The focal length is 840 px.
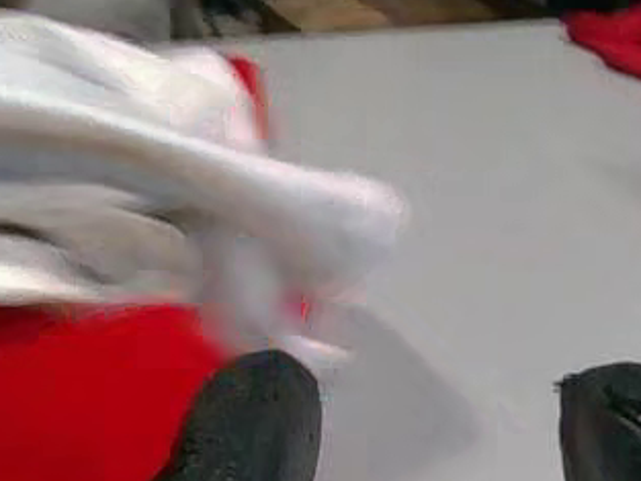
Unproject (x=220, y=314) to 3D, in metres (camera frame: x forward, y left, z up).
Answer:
(0.230, 0.027, -0.021)

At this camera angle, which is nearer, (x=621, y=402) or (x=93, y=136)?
(x=621, y=402)

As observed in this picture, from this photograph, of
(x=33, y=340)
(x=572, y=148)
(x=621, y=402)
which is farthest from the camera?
(x=572, y=148)

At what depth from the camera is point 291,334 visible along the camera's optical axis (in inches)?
9.77

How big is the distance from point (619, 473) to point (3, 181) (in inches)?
6.21

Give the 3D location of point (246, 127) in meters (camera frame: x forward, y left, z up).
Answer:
(0.402, 0.034, 0.051)

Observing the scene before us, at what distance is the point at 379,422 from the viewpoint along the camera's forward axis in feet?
0.823

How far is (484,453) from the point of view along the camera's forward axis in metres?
0.237

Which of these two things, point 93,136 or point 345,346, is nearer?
point 93,136

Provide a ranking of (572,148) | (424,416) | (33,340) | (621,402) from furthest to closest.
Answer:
(572,148) > (424,416) > (33,340) > (621,402)

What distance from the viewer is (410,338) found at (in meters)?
0.292

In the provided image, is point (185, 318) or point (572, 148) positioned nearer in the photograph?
point (185, 318)

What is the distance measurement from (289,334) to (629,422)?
174mm

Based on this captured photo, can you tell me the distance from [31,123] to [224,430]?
0.438 feet

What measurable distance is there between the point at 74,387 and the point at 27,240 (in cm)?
5.2

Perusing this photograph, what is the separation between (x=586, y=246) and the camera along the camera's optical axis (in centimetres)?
36.0

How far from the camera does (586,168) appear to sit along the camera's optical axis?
0.444 meters

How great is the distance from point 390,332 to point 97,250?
124mm

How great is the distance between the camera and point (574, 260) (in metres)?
0.347

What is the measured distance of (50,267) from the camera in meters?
0.194

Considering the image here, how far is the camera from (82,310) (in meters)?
0.189

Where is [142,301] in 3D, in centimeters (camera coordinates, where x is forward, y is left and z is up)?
(19.9, 4.1, -1.5)
